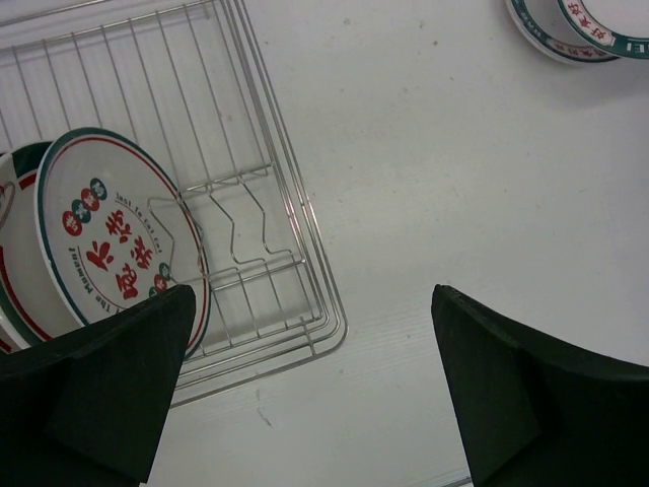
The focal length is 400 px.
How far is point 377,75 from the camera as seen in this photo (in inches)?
18.01

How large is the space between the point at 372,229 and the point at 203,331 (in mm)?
210

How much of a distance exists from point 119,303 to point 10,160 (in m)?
0.12

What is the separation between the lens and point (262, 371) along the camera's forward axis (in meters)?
0.43

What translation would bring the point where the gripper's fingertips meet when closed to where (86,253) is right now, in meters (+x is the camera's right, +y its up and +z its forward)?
(-0.163, 0.013, 0.126)

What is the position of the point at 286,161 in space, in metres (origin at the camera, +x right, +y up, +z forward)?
(-0.046, 0.097, 0.444)

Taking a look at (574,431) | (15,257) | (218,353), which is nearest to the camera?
(574,431)

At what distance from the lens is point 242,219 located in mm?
435

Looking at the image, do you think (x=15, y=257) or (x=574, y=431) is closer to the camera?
(x=574, y=431)

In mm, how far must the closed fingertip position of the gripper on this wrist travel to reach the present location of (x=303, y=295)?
291

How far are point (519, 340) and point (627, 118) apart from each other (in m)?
0.54

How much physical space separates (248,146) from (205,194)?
71 millimetres

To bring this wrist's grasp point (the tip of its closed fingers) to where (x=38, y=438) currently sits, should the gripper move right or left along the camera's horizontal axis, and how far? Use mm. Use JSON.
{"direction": "left", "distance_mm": 46}

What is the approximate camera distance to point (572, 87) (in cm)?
47.9

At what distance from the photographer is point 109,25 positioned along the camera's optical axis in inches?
16.88

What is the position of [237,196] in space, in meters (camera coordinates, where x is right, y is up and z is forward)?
(-0.098, 0.058, 0.436)

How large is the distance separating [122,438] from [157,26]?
1.532 feet

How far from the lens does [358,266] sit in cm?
44.6

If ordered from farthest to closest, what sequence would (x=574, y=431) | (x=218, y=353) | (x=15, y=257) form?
(x=218, y=353), (x=15, y=257), (x=574, y=431)

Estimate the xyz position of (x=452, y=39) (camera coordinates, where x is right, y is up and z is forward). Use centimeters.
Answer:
(15.0, 25.0, 46.8)

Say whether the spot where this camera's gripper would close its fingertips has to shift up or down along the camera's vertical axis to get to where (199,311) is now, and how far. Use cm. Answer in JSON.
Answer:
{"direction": "down", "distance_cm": 4.3}

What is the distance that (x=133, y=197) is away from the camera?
0.34 m

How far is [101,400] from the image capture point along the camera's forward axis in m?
0.09

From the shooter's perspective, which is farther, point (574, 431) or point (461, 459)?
point (461, 459)

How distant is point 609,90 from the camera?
1.586 feet

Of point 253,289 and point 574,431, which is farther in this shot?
point 253,289

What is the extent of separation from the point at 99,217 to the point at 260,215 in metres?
0.17
